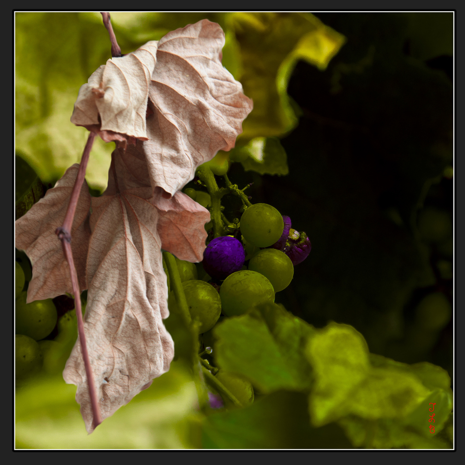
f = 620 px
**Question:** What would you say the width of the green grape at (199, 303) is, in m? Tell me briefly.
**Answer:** The green grape at (199, 303): about 0.015 metres.

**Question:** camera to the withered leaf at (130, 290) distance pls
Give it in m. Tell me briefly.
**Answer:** Around 0.175 metres.

